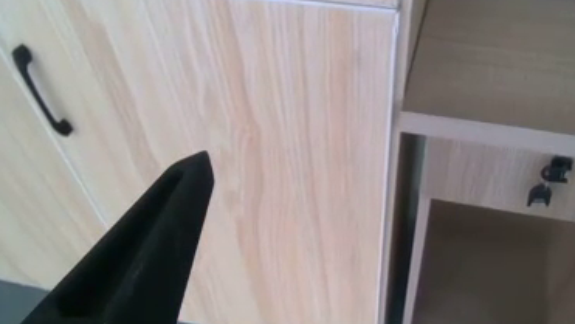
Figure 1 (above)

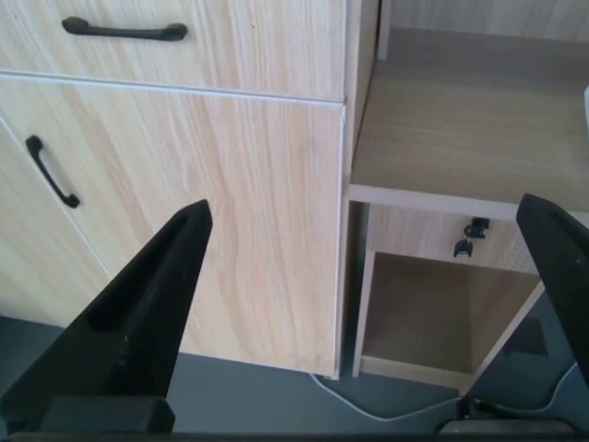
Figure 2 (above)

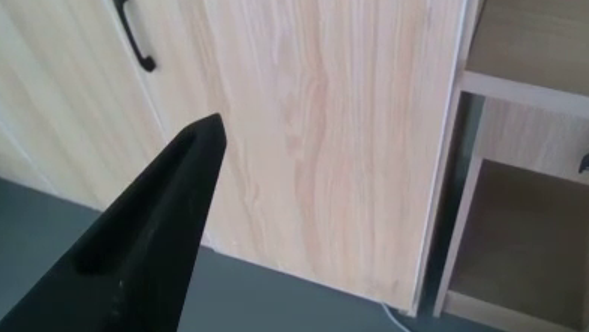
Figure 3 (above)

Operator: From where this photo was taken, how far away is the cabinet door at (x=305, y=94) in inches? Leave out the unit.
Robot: 26.6
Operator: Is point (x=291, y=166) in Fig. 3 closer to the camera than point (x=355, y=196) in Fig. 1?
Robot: No.
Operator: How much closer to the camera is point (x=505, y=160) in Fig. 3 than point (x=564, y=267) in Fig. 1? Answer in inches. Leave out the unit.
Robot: 10.6
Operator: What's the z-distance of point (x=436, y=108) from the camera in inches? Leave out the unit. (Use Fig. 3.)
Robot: 23.4
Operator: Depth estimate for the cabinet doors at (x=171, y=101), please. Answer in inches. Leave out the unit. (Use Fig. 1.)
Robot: 25.6
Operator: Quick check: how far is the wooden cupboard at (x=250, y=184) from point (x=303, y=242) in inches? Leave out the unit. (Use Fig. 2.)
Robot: 5.2
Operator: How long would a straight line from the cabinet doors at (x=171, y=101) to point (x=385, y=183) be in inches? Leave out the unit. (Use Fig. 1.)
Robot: 10.9
